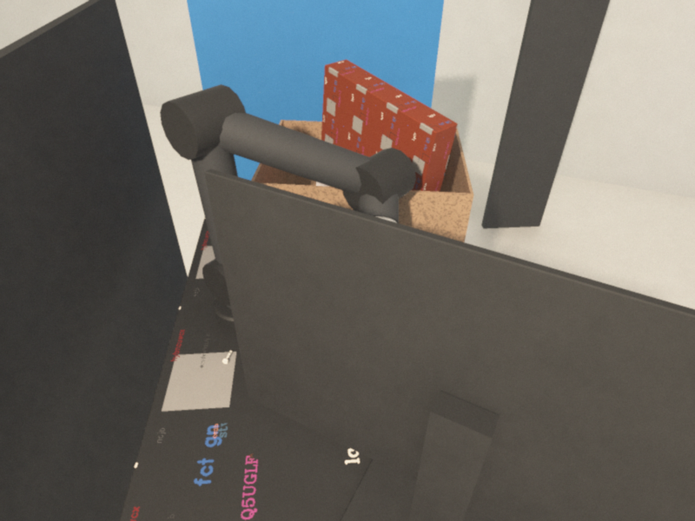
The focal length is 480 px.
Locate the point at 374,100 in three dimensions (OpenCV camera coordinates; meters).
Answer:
(0.049, -0.287, 0.854)

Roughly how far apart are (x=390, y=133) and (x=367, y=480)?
0.572 meters

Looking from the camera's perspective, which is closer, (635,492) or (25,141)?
(635,492)

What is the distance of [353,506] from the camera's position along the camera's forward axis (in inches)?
24.39

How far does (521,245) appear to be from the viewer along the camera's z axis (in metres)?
2.515

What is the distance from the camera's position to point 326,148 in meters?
0.712

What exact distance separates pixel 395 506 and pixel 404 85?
3.451ft

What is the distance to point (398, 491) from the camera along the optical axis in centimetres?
63.6

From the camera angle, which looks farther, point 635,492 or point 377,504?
point 377,504

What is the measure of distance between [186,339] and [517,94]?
1916 mm

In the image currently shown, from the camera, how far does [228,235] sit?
463mm

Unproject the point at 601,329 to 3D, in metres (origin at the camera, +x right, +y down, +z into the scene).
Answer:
(0.173, 0.047, 0.324)

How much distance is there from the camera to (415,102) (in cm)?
84.4

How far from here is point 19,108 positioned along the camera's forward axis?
2.184 feet

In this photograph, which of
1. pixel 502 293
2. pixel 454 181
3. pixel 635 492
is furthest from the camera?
pixel 454 181

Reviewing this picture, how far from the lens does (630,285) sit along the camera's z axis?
227.0 centimetres

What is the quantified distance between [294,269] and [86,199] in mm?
594
